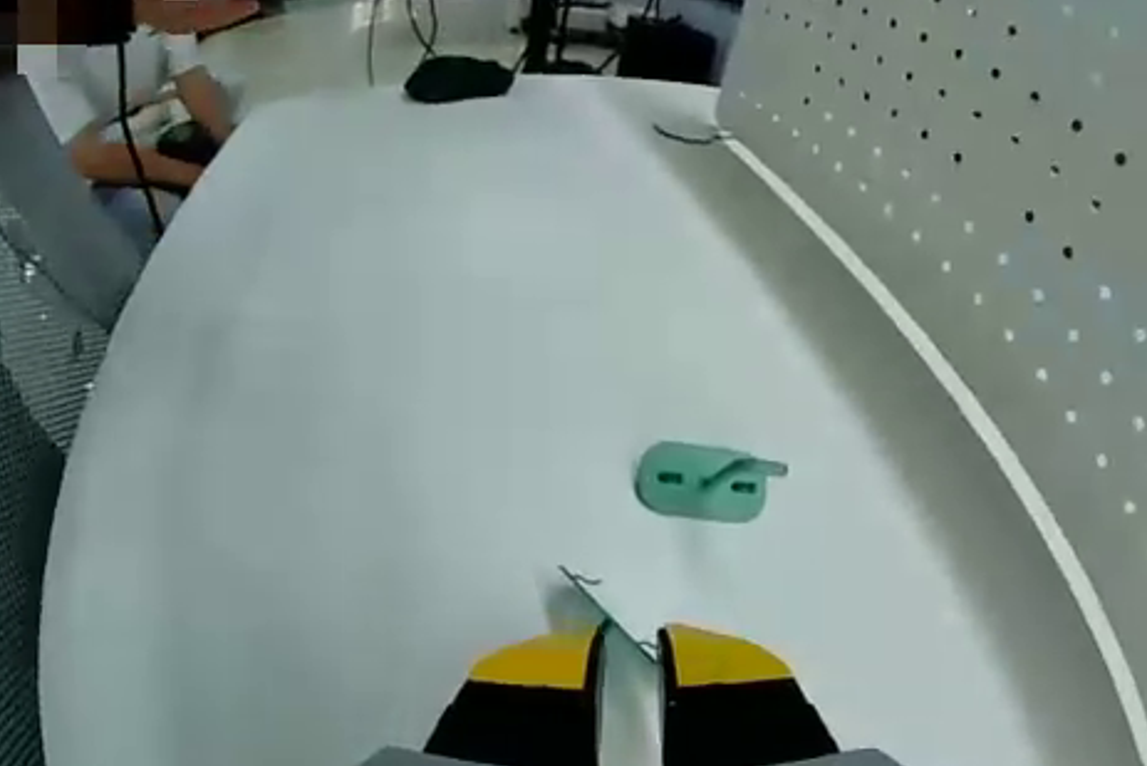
> In terms of distance from the camera, is the black mouse at [454, 78] closer or farther than the hook assembly at [585, 598]?
Farther
> Where the black mouse at [454, 78] is the reference, is the green mounting plate at [704, 482] right or left of it in the photo?
Right
> How must the green mounting plate at [704, 482] translate in the camera frame (left/right, up/down, forward/back) to arrive where the hook assembly at [585, 598] is? Give it in centimeters.
3.8 cm to the left, 3.1 cm down, 2.7 cm back
> To put the green mounting plate at [704, 482] at the black mouse at [454, 78], which way in the frame must it move? Answer with up or down.
Up
